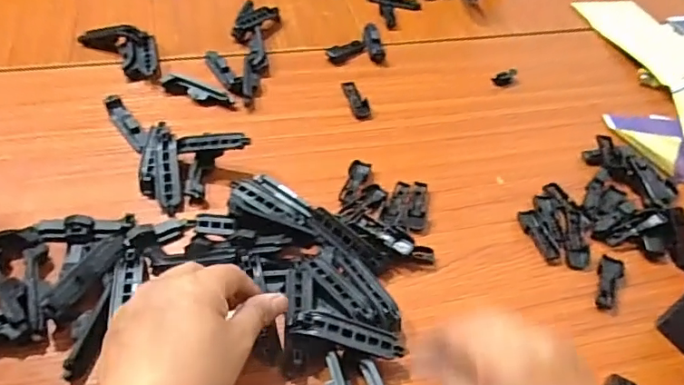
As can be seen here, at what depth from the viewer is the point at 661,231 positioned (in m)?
0.44

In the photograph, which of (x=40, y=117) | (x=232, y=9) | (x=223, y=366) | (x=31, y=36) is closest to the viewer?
(x=223, y=366)

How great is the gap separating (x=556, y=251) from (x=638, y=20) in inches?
17.42

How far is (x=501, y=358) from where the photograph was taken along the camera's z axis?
243mm

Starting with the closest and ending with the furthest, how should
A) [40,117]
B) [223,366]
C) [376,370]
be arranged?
[223,366] < [376,370] < [40,117]

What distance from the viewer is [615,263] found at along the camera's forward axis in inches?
16.39

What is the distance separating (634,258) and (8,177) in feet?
1.73

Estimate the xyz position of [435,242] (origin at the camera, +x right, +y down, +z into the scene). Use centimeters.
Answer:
(7.7, 4.1, 42.8)

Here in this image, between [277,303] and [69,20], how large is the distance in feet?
1.56

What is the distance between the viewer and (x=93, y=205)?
440 mm

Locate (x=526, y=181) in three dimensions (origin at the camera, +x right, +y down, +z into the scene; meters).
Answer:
(0.170, -0.010, 0.484)

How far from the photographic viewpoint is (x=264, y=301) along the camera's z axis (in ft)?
1.07

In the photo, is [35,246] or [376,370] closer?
[376,370]

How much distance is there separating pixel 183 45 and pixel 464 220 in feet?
1.22

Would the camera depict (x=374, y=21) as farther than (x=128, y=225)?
Yes

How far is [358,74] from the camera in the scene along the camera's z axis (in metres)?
0.58

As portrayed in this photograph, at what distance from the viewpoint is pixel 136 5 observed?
650mm

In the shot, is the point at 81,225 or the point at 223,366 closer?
the point at 223,366

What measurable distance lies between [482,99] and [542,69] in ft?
0.35

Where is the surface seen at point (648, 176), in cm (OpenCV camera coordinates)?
(27.7, -1.4, 47.4)

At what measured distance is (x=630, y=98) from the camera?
1.941ft

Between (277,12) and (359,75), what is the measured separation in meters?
0.14

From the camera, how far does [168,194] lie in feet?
1.42
